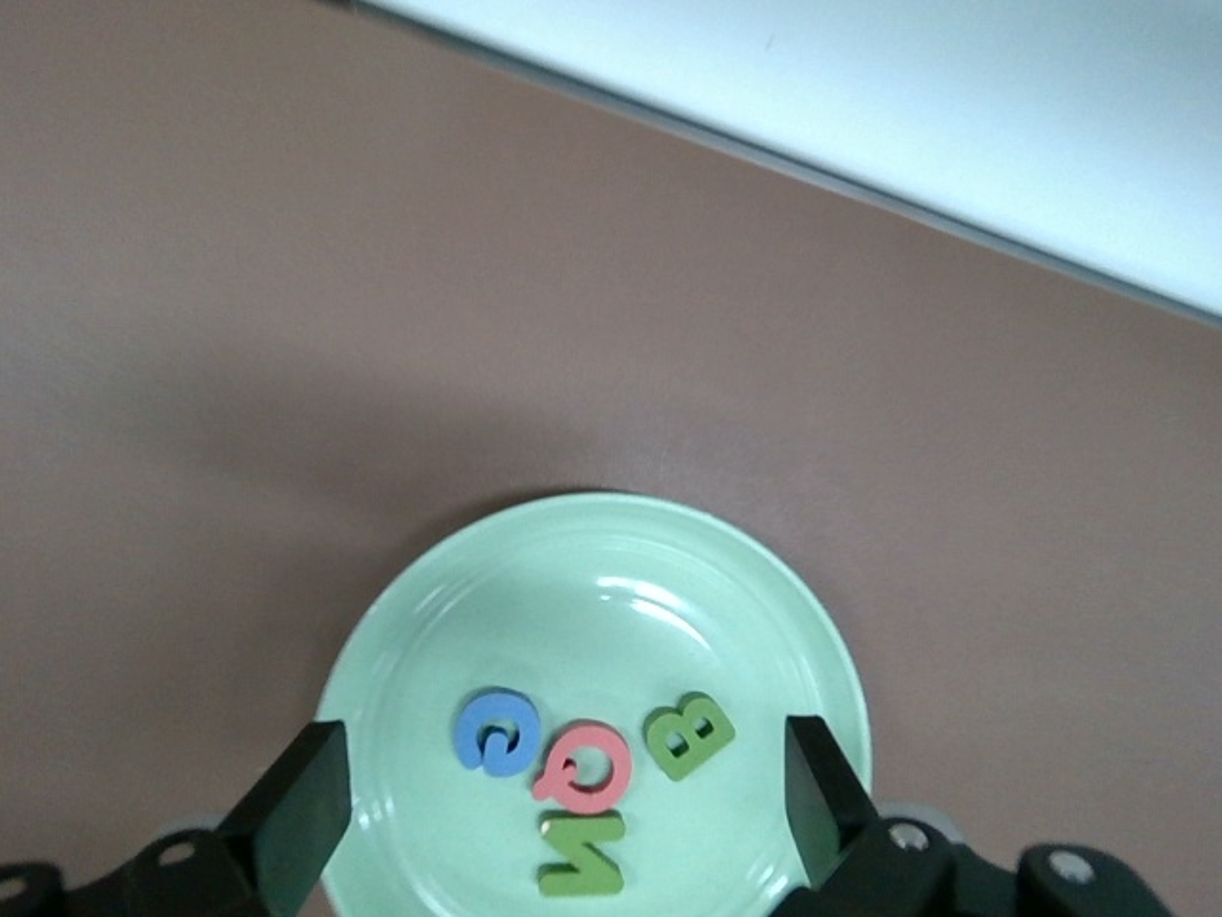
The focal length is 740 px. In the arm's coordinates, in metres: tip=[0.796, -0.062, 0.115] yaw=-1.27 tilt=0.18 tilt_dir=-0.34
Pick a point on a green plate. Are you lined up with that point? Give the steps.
Green plate: pixel (592, 574)
Spot straight below the gripper: (552, 633)
Offset right in the picture ≈ 0.014 m
Offset up in the picture ≈ 0.022 m
Picture right, in the arm's axes = (cos(yaw), sin(yaw)) = (cos(-1.27), sin(-1.27)) = (0.296, -0.955)
Picture up, in the arm's axes = (-sin(yaw), cos(yaw)) = (0.955, 0.296)
Move = offset right × picture right + offset up × picture up = 0.014 × (0.296, -0.955) + 0.022 × (0.955, 0.296) = (0.025, -0.007) m
Target = tip + move = (0.796, -0.062) + (0.025, -0.007) = (0.821, -0.069) m
Distance to move = √(0.025² + (-0.007)²) = 0.026 m
Lined up (within 0.02 m)? 0.026 ≥ 0.02, so no
